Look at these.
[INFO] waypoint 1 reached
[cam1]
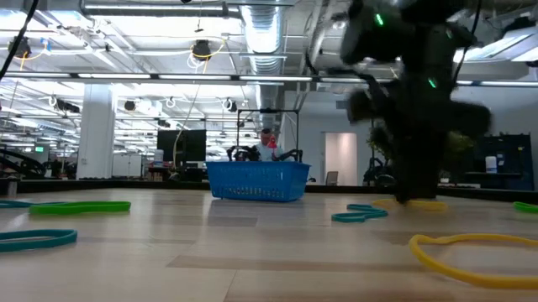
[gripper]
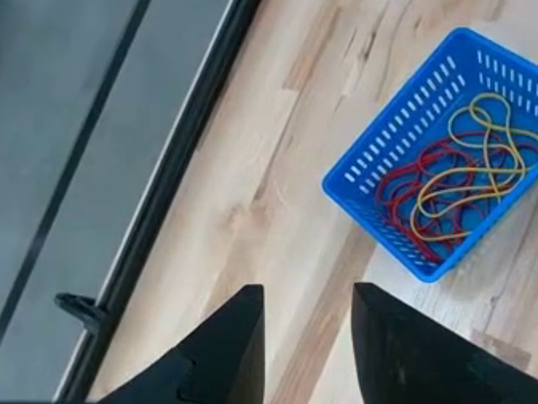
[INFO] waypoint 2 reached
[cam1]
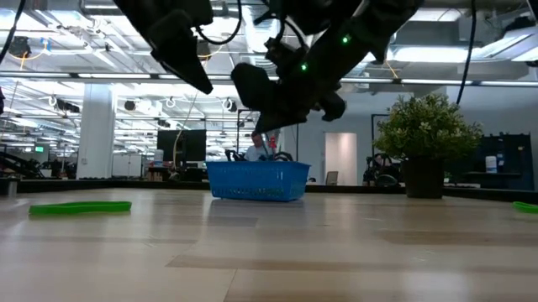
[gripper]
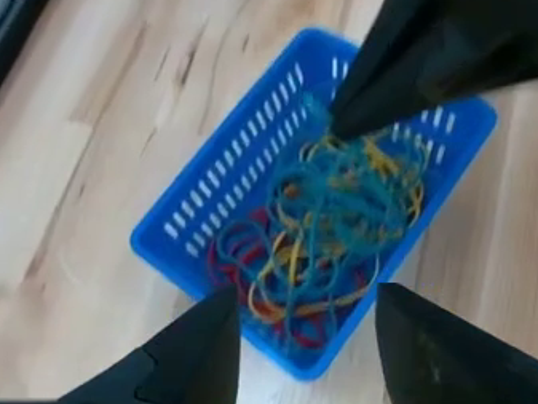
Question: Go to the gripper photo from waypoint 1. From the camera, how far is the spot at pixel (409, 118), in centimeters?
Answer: 39.8 cm

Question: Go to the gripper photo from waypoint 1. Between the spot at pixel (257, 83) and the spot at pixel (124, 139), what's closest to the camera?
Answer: the spot at pixel (257, 83)

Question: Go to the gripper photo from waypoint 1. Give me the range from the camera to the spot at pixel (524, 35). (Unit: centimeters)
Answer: 40.4 cm

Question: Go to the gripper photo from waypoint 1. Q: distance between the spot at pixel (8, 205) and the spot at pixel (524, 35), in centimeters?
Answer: 224.4 cm

